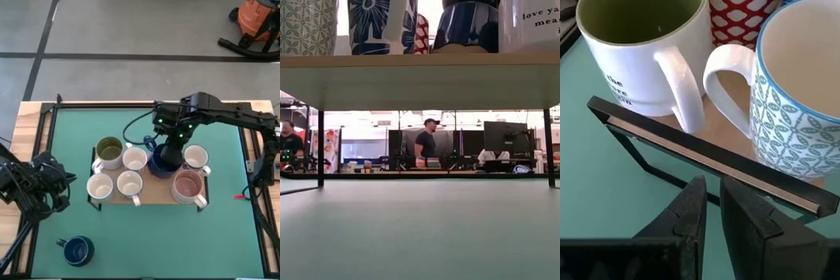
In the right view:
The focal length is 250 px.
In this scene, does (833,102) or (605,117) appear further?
(605,117)

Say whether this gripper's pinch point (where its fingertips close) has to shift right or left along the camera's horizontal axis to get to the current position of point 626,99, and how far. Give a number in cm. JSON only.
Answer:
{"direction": "left", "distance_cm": 6.8}

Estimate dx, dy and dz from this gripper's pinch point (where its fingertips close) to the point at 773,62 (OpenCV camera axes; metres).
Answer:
(0.034, -0.062, 0.028)

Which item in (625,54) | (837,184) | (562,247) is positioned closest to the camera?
(562,247)

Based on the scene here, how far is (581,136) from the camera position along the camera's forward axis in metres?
0.40

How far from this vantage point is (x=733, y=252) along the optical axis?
0.277 ft

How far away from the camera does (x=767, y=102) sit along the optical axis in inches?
4.98

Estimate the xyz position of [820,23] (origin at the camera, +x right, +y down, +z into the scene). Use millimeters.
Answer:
(67, -65, 144)

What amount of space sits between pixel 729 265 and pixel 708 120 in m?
0.20

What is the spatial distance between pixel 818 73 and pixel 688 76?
8.1 centimetres

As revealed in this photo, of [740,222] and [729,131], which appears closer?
[740,222]

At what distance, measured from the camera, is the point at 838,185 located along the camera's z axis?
33.7cm

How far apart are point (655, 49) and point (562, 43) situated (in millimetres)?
436

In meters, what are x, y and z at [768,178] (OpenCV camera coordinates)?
(0.046, 0.026, 0.172)

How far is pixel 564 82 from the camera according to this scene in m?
0.46

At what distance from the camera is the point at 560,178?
0.37 m

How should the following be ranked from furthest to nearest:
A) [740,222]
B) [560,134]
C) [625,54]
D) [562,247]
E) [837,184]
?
[560,134], [837,184], [625,54], [740,222], [562,247]

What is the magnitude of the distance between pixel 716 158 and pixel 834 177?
23.5 centimetres

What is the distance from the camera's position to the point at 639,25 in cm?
22.5

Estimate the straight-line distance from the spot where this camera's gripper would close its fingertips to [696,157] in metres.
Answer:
0.08

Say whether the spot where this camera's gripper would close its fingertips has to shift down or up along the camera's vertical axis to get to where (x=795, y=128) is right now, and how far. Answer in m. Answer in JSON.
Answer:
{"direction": "up", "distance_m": 0.026}

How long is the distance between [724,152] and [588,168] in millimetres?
274

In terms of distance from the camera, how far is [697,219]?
6.7 centimetres

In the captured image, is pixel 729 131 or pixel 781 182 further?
pixel 729 131

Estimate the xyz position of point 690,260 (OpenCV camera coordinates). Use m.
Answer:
(-0.001, 0.017, 0.035)

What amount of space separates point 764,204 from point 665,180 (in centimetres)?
29.5

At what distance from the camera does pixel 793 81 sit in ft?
0.51
